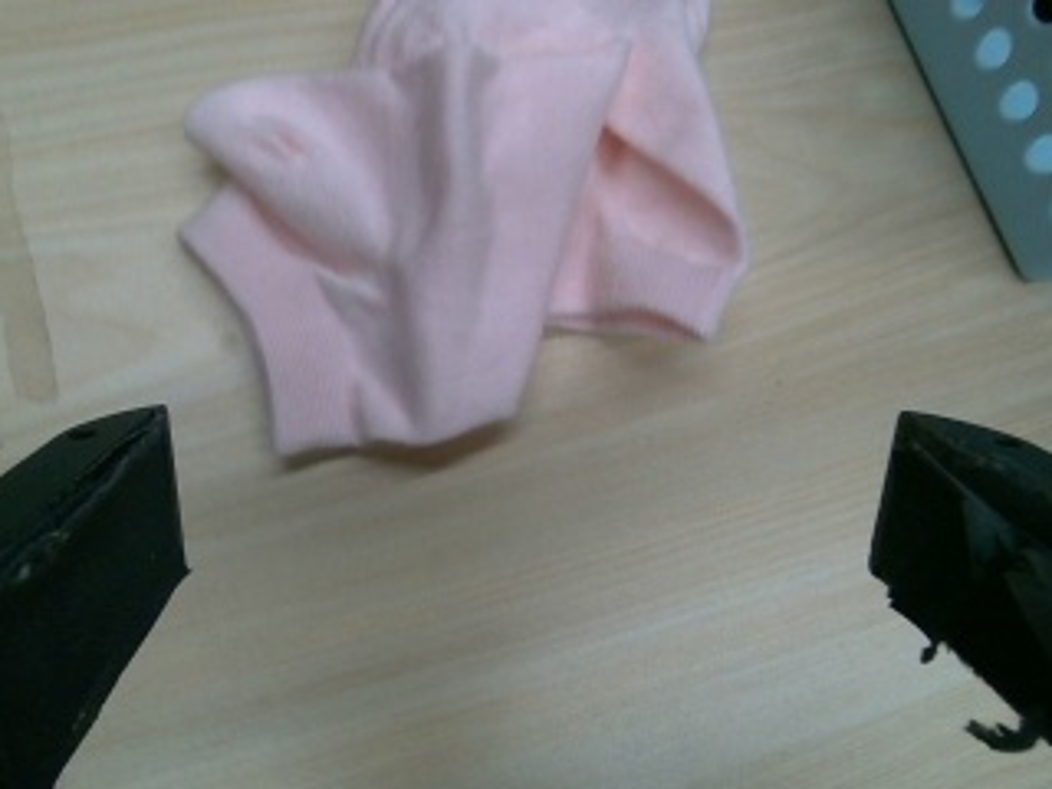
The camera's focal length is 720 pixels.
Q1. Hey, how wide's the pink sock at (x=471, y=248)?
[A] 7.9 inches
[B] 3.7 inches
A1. [B]

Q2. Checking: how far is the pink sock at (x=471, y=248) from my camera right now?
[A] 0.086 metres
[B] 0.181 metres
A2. [B]

